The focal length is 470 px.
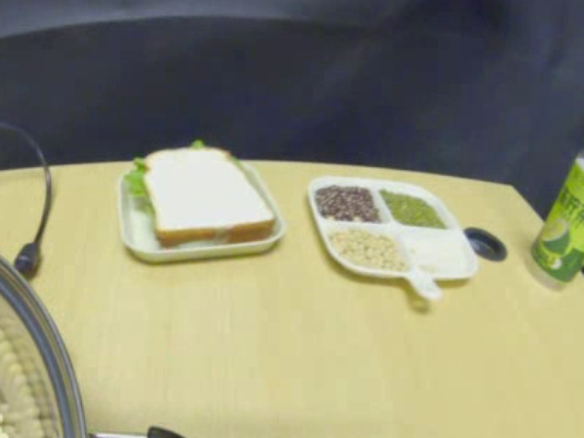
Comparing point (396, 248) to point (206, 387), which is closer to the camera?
point (206, 387)

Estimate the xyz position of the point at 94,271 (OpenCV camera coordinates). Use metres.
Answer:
(-0.169, 0.049, 0.364)

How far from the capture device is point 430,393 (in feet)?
1.045

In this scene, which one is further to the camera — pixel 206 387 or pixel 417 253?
pixel 417 253

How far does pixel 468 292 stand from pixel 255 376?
241 millimetres

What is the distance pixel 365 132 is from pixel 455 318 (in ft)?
1.292

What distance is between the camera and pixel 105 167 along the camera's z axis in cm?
51.1

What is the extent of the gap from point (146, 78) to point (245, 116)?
14.9 cm

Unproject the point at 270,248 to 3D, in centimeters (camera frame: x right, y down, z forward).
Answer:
(-2.1, 3.1, 42.6)

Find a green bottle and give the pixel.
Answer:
(577,209)

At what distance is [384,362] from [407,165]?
1.607 ft

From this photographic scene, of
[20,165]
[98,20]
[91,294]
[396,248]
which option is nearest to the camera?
[91,294]

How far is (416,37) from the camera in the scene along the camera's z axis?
24.37 inches

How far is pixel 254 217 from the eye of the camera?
1.323 ft

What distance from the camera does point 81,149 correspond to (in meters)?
0.599

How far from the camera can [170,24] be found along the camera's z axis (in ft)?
1.766

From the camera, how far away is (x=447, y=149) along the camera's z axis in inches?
29.54

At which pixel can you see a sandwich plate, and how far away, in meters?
(201, 200), 0.410 meters

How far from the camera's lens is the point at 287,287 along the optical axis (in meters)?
0.387
